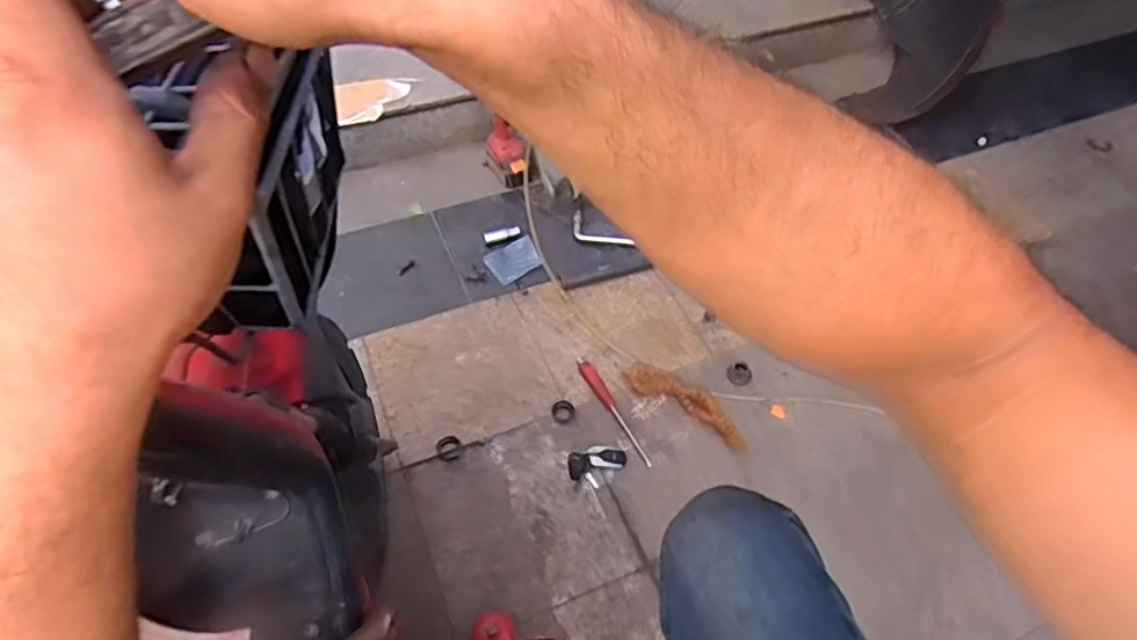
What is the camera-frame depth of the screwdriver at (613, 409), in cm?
116.6
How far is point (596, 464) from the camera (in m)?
1.094
